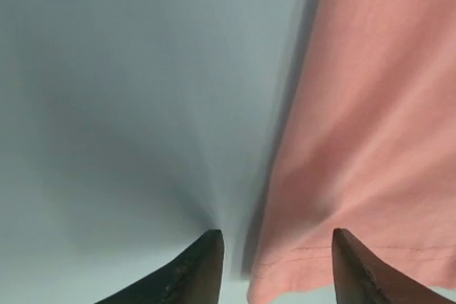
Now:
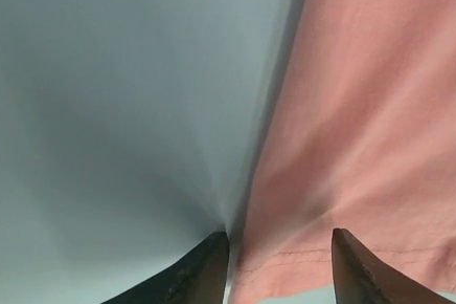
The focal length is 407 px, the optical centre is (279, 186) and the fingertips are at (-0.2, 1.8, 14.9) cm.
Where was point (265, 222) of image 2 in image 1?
[281, 217]
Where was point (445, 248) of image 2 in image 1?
out of view
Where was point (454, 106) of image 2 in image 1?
out of view
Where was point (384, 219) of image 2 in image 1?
[400, 216]
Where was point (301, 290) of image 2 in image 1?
[319, 286]
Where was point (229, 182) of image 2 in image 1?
[248, 177]
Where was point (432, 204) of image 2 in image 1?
[449, 202]
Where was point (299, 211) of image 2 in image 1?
[314, 207]
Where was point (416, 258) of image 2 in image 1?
[434, 256]
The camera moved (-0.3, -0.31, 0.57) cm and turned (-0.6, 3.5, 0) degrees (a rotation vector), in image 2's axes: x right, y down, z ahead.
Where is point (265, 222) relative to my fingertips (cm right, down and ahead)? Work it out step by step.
Same point in image 1: (281, 217)
Lens distortion: small
Without the rotation = (281, 217) rotated by (0.6, -3.5, 0) degrees = (256, 213)
Disparity in x = 256 − 265 = -9 px, too small to triangulate
Depth by eye ≈ 14.4 cm
Right of the camera = (x − centre x) × depth ÷ focal length = (265 − 279) × 14.4 ÷ 407 = -0.5 cm
Down from the camera = (y − centre y) × depth ÷ focal length = (222 − 186) × 14.4 ÷ 407 = 1.3 cm
From the fingertips = (right, down, depth) − fingertips = (-0.5, 1.3, 14.4) − (-0.2, 1.8, 14.9) = (-0.3, -0.5, -0.5) cm
Between the fingers? yes
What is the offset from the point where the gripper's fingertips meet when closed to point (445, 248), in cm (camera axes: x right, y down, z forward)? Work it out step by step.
Same point in image 1: out of view, so can't triangulate
Depth by eye ≈ 19.1 cm
Right of the camera = (x − centre x) × depth ÷ focal length = (445 − 279) × 19.1 ÷ 407 = 7.8 cm
Down from the camera = (y − centre y) × depth ÷ focal length = (248 − 186) × 19.1 ÷ 407 = 2.9 cm
From the fingertips = (right, down, depth) − fingertips = (7.8, 2.9, 19.1) − (-0.2, 1.8, 14.9) = (8.0, 1.1, 4.2) cm
Between the fingers? no
